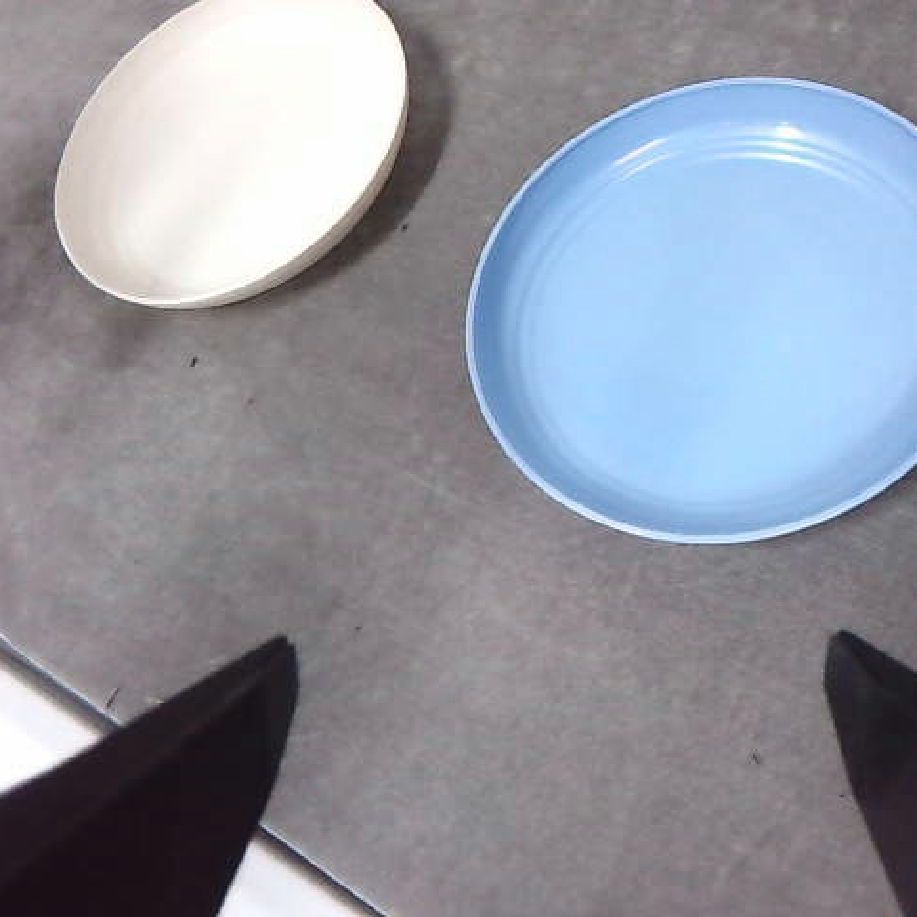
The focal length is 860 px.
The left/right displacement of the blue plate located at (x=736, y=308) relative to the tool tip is 0.070m to the right.
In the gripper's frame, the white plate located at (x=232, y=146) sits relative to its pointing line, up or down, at 0.059m up.
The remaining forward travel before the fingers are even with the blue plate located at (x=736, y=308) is 0.243m.
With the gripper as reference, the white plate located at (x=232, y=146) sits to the left.
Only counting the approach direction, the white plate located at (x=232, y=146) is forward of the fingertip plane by 0.385m.
